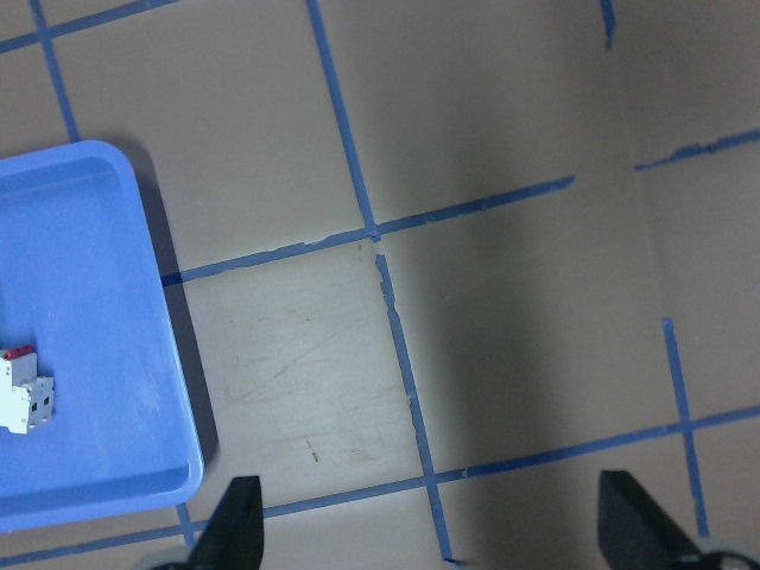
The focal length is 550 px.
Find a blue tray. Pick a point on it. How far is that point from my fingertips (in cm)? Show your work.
Where the fingertips would meet: at (425, 484), depth ≈ 16.0 cm
Blue tray: at (116, 450), depth ≈ 52.2 cm
Forward = object depth - fingertip depth = 52.2 - 16.0 = 36.2 cm
Right of the fingertips ≈ -26.7 cm
Down from the fingertips ≈ 10.0 cm
Distance = √(forward² + right² + down²) = √(36.2² + (-26.7)² + 10.0²) = 46.1 cm
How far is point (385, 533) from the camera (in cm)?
52.4
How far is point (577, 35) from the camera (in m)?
0.478
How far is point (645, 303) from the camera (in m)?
0.496
